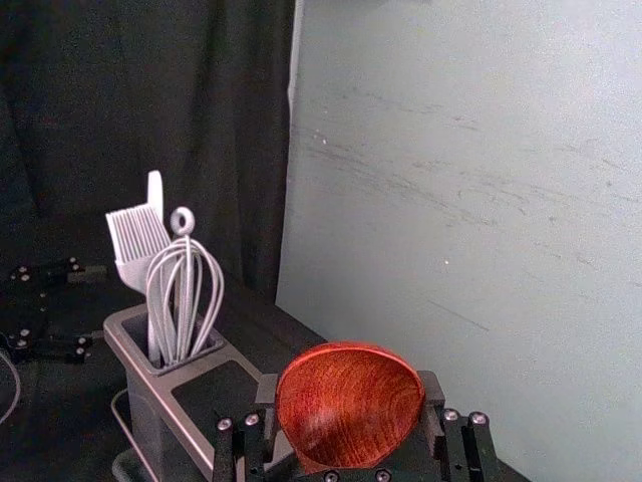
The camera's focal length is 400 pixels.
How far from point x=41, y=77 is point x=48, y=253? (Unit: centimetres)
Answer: 28.5 centimetres
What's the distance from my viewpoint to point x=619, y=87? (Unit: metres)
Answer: 0.498 metres
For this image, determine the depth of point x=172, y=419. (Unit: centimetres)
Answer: 21.5 centimetres
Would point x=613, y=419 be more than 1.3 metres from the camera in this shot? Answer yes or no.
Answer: no
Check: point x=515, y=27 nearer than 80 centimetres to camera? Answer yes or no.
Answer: yes
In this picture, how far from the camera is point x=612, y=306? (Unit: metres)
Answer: 0.563 metres
